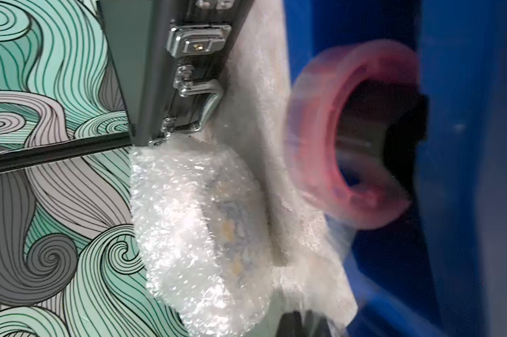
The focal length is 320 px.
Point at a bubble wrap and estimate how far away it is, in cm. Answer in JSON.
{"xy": [195, 194], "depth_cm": 21.9}
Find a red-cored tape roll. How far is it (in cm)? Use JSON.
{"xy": [368, 204], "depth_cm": 7.3}
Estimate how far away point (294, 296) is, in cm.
24.8
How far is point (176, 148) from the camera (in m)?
0.233
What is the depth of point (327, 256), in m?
0.204
